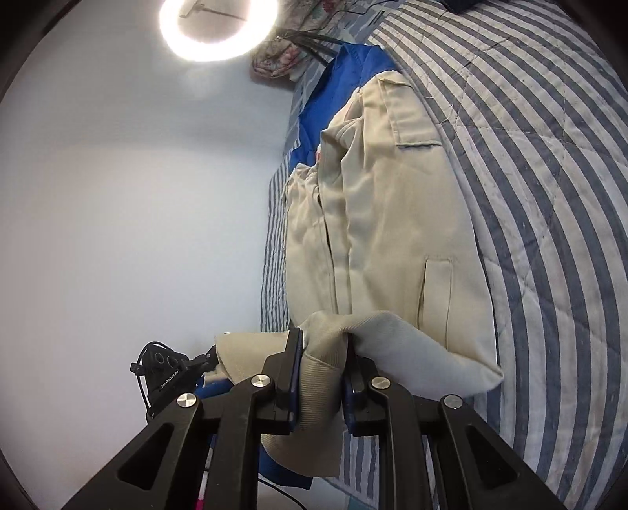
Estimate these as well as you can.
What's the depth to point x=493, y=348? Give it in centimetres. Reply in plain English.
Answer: Measured from the camera, point x=493, y=348 is 11.2 cm away.
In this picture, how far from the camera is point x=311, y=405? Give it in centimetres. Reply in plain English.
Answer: Relative to the camera, point x=311, y=405 sits at a depth of 9.4 cm.
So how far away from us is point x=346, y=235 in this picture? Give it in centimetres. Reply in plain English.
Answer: From the viewpoint of this photo, point x=346, y=235 is 28.7 cm away.
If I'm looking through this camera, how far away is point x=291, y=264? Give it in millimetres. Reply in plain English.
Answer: Looking through the camera, point x=291, y=264 is about 384 mm away.
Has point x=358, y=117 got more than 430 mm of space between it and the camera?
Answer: No
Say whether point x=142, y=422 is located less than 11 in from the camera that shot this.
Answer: No
